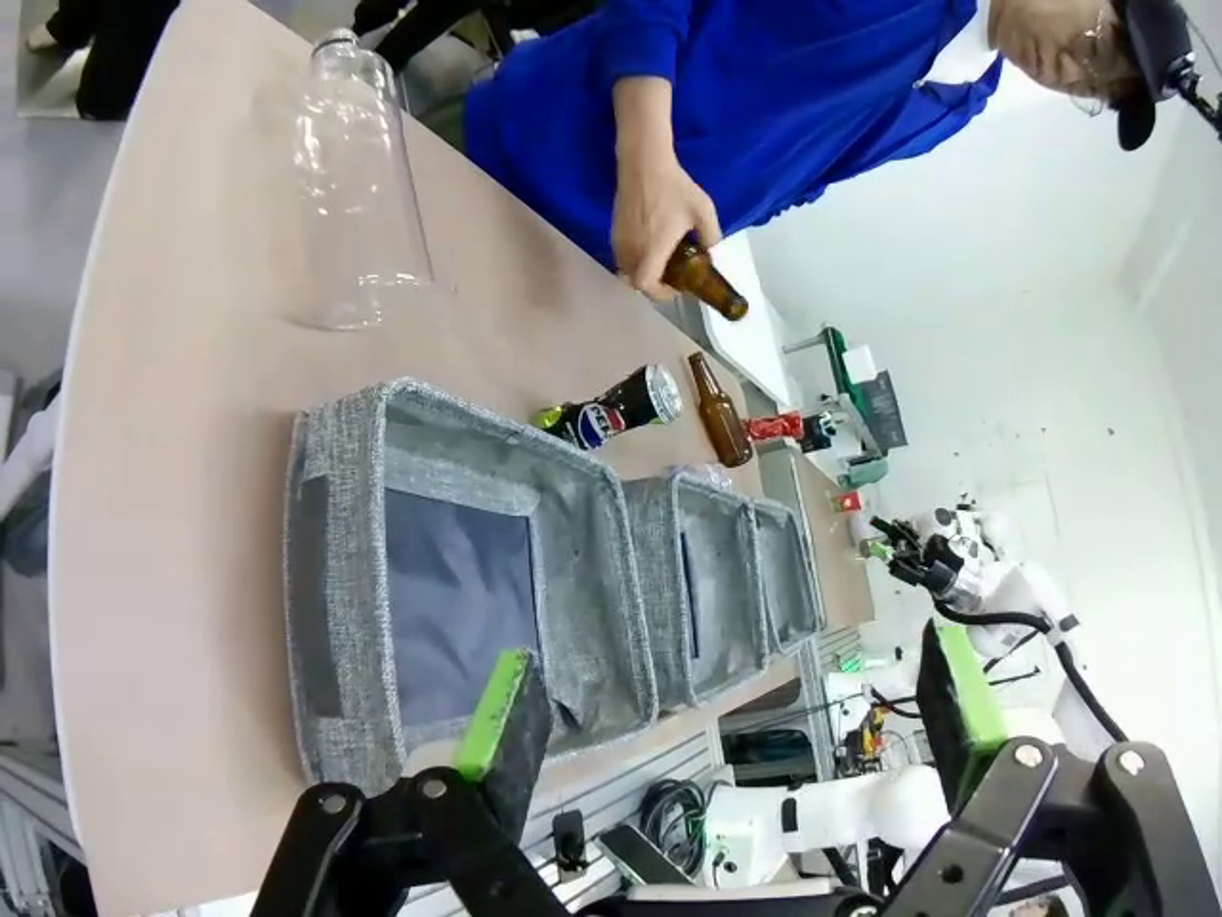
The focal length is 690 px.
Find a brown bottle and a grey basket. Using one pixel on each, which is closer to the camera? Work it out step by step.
Brown bottle: at (718, 411), depth: about 108.6 cm
Grey basket: at (340, 616), depth: about 33.2 cm
Compare the depths: 33.2 < 108.6
Closer to the camera: grey basket
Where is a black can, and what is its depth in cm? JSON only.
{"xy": [646, 400], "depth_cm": 58.7}
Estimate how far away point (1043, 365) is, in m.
3.121
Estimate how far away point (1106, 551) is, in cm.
283.0
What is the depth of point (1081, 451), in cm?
296.5
